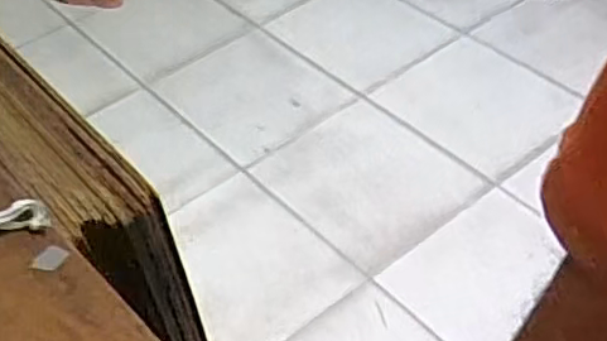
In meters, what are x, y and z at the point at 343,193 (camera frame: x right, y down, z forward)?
(0.086, 0.051, 1.822)

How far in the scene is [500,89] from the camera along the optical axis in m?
2.050

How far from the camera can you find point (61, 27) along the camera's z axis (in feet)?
7.296

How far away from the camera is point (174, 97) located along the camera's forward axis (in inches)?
79.13

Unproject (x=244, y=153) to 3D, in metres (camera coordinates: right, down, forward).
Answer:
(-0.145, -0.041, 1.894)

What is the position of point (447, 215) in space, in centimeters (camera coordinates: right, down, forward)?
(29.9, 9.2, 176.7)

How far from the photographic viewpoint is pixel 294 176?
1.848 m

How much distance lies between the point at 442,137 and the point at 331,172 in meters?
0.310

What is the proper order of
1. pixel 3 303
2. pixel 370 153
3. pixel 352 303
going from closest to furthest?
pixel 3 303, pixel 352 303, pixel 370 153

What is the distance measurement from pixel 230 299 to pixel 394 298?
1.068 feet

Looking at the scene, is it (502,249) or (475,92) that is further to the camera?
(475,92)

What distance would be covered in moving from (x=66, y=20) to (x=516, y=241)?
4.645 ft

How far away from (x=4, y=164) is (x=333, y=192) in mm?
1132

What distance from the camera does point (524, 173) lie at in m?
1.818

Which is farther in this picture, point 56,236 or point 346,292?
point 346,292

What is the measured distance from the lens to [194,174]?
1.863m

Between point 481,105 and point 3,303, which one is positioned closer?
point 3,303

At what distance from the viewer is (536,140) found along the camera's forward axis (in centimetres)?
190.7

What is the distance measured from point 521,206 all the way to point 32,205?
1264 millimetres

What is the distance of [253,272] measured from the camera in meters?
1.674

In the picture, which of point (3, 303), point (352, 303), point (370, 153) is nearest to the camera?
point (3, 303)

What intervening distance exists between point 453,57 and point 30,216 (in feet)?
5.350

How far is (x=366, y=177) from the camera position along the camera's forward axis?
1.855 m
